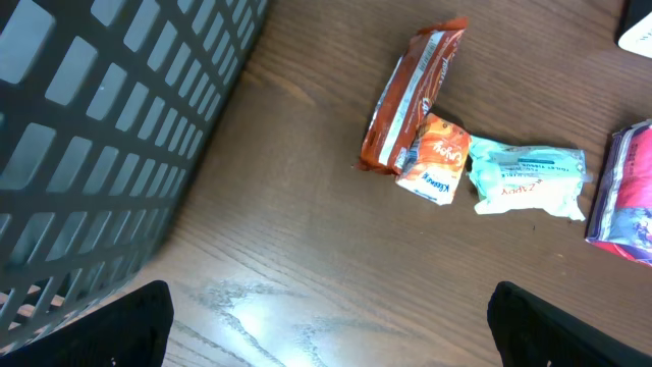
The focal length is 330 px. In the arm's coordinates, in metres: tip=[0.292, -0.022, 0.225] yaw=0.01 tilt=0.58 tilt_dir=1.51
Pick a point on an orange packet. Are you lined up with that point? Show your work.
Orange packet: at (438, 154)
Going straight down, the gripper lands at: (315, 246)
Error right in the picture ≈ 0.112 m
Error up in the picture ≈ 0.087 m
Picture right, in the arm's axes = (cos(yaw), sin(yaw)) = (cos(0.01), sin(0.01)) = (1.000, 0.010)
Picture up, in the arm's axes = (-sin(yaw), cos(yaw)) = (-0.010, 1.000)
Move = error right · picture right + error up · picture up = 0.112 · (1.000, 0.010) + 0.087 · (-0.010, 1.000) = (0.111, 0.088) m
Target = tip + move = (0.292, -0.022) + (0.111, 0.088) = (0.403, 0.066) m
Distance to move = √(0.111² + 0.088²) = 0.142 m
Lined up (within 0.02 m)? 0.142 ≥ 0.02, so no
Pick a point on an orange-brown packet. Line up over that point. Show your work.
Orange-brown packet: at (411, 91)
Going straight down, the gripper lands at: (315, 246)
Error right in the picture ≈ 0.087 m
Error up in the picture ≈ 0.147 m
Picture right, in the arm's axes = (cos(yaw), sin(yaw)) = (cos(0.01), sin(0.01)) = (1.000, 0.010)
Picture up, in the arm's axes = (-sin(yaw), cos(yaw)) = (-0.010, 1.000)
Move = error right · picture right + error up · picture up = 0.087 · (1.000, 0.010) + 0.147 · (-0.010, 1.000) = (0.086, 0.148) m
Target = tip + move = (0.292, -0.022) + (0.086, 0.148) = (0.378, 0.126) m
Distance to move = √(0.086² + 0.148²) = 0.171 m
Lined up to begin with (within 0.02 m)? 0.171 ≥ 0.02, so no
